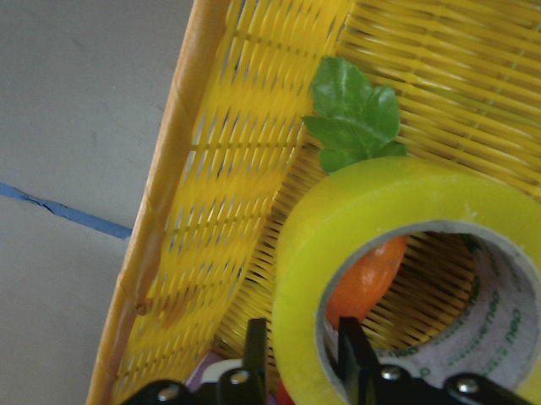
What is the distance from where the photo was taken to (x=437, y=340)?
187 mm

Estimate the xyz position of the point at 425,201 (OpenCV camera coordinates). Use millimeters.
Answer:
(46, 0, 121)

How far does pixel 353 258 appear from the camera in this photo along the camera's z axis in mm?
130

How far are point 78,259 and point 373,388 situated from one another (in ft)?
0.80

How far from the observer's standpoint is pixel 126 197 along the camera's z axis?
250 millimetres

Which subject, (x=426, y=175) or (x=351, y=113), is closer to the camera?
(x=426, y=175)

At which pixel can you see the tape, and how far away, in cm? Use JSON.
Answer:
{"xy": [380, 193], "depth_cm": 12.2}

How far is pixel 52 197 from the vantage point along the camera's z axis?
10.75 inches

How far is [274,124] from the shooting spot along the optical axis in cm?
17.6

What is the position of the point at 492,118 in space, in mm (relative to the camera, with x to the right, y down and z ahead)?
(91, -34, 163)

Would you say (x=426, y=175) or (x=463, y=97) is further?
(x=463, y=97)

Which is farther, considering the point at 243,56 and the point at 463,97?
the point at 463,97

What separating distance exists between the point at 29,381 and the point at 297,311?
0.33 m

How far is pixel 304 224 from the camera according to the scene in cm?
13.9

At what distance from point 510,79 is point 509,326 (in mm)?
99

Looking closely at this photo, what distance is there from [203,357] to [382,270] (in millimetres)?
142

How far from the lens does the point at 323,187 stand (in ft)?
0.51

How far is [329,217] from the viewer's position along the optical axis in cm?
12.7
